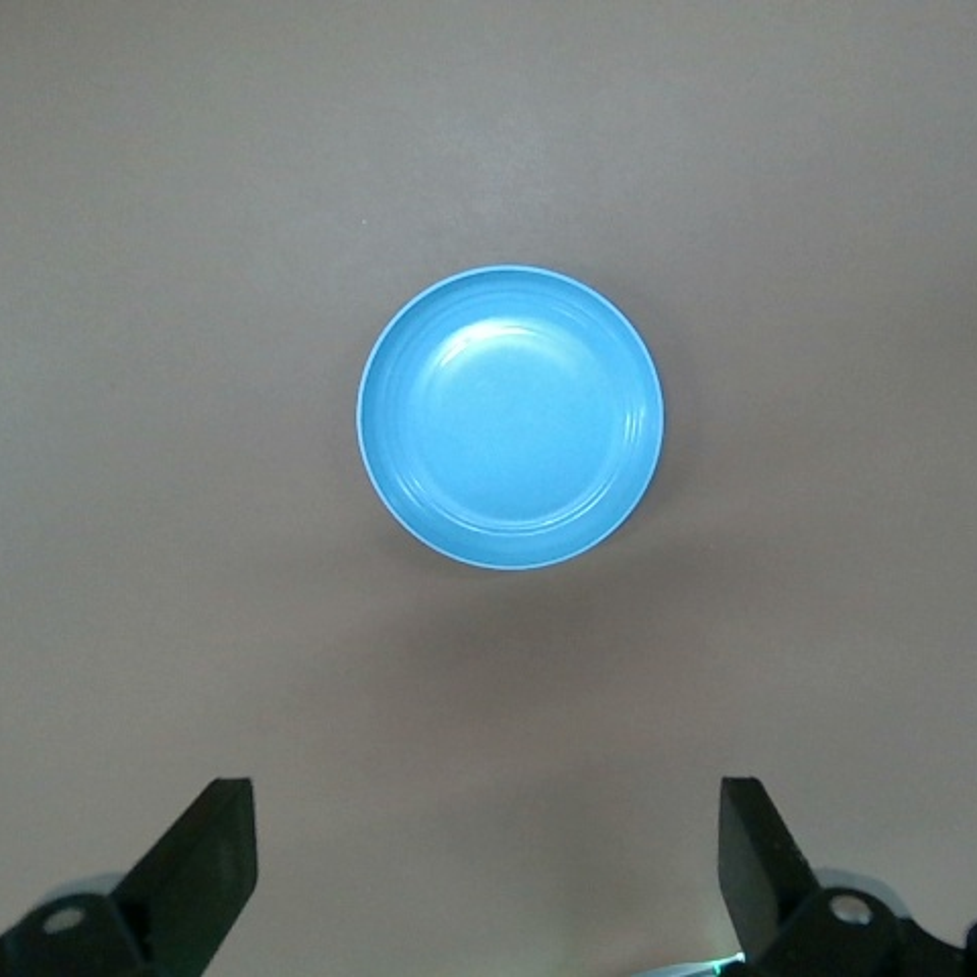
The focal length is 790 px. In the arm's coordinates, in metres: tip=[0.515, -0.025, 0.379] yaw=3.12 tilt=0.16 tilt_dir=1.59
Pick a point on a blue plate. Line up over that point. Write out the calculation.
Blue plate: pixel (507, 406)
Going straight down, the gripper lands at: (519, 451)
Offset right in the image ≈ -0.007 m
Offset up in the image ≈ 0.030 m
Image right, in the arm's axes = (cos(yaw), sin(yaw)) = (cos(3.12), sin(3.12)) = (-1.000, 0.022)
Image up, in the arm's axes = (-sin(yaw), cos(yaw)) = (-0.022, -1.000)
Move = offset right × image right + offset up × image up = -0.007 × (-1.000, 0.022) + 0.030 × (-0.022, -1.000) = (0.006, -0.030) m
Goal = tip + move = (0.515, -0.025) + (0.006, -0.030) = (0.521, -0.055) m
Distance to move = √(0.006² + (-0.030)²) = 0.031 m
Already lined up (within 0.02 m)? 0.031 ≥ 0.02, so no
